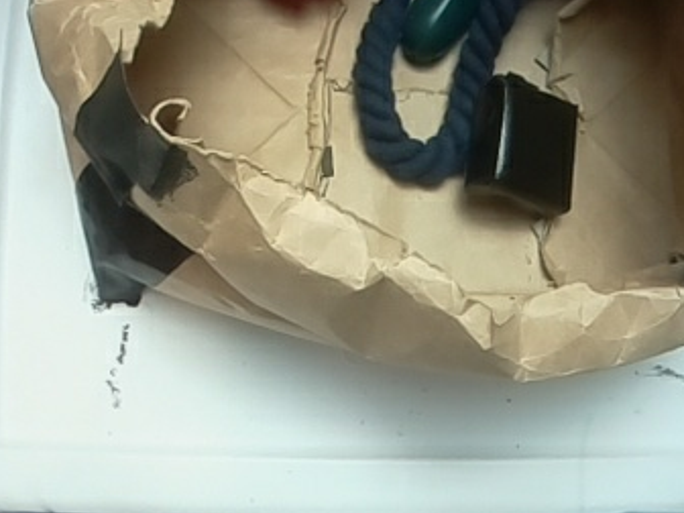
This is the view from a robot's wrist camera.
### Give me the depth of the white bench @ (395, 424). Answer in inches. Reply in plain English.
The white bench @ (395, 424) lies at roughly 11.2in from the camera.

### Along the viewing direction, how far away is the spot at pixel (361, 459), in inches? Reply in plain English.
The range from the camera to the spot at pixel (361, 459) is 11.1in.

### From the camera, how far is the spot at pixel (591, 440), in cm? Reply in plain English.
The spot at pixel (591, 440) appears at a camera distance of 28.6cm.

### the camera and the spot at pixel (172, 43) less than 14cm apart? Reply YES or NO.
NO

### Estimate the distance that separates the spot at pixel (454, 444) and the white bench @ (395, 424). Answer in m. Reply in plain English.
The real-world distance between the spot at pixel (454, 444) and the white bench @ (395, 424) is approximately 0.027m.

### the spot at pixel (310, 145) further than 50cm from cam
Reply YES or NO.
NO

